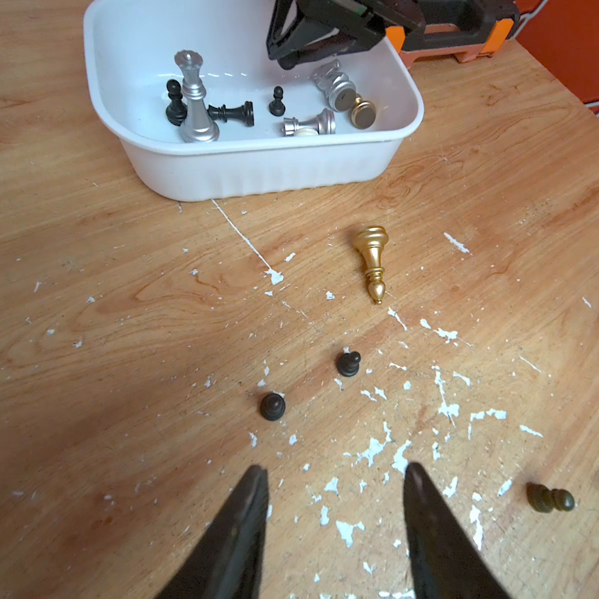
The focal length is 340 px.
### Answer with one object name: which is closer to the gripper's fingertips, the gold pawn at (373,238) or the white rounded plastic storage box at (137,32)?
The gold pawn.

### Tell me: right or left, which way does the black pawn at (176,111) have to move to be centred across the width of the photo?
Right.

### Relative to the photo, should the black pawn at (176,111) be pushed down or up so it arrives at the gold pawn at (373,238)?
Down.

